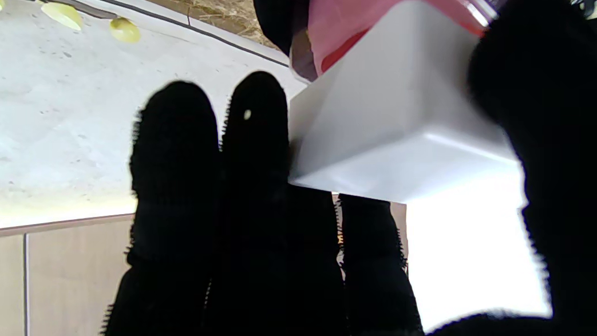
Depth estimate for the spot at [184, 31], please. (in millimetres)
557 millimetres
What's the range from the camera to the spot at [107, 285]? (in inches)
16.0 inches
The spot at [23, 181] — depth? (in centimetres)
35.1 centimetres
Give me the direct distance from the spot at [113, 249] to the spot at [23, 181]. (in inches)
5.0 inches
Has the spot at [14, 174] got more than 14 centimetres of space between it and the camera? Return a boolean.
true
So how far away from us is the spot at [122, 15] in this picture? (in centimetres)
49.2 centimetres
